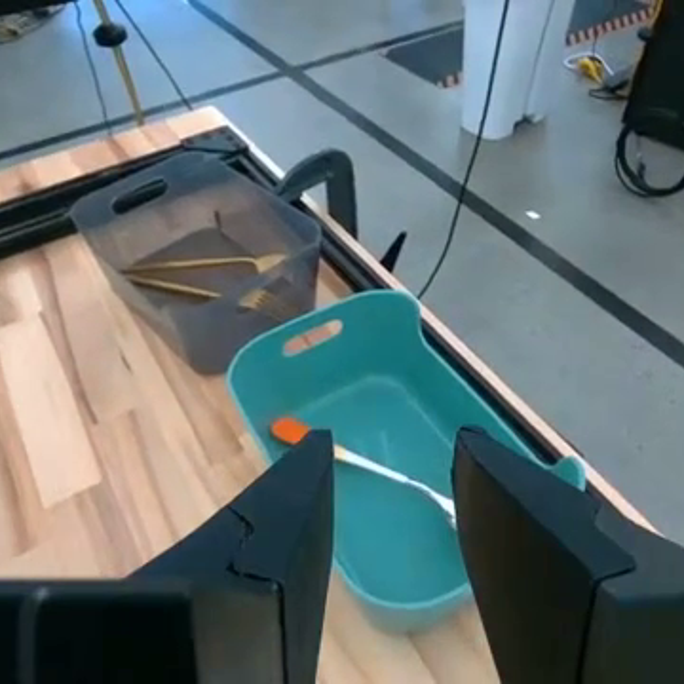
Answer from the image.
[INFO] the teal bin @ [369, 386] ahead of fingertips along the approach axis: 33.4 centimeters
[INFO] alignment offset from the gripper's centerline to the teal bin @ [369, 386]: right: 1.1 centimeters / down: 14.0 centimeters
